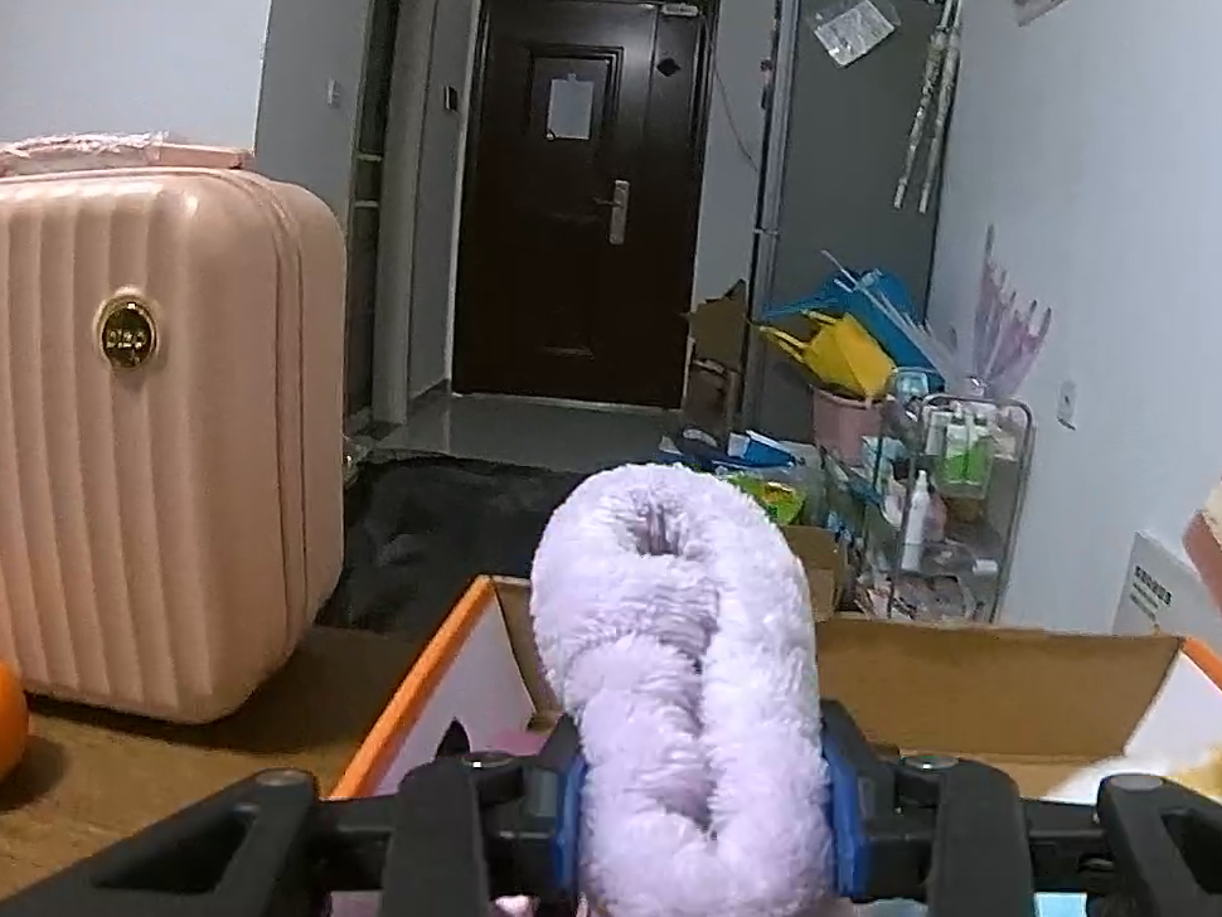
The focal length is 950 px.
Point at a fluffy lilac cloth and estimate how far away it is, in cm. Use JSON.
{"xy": [670, 600], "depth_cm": 14.1}
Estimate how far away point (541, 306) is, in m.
4.65
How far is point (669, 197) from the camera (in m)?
4.50
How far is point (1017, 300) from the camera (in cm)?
207.6
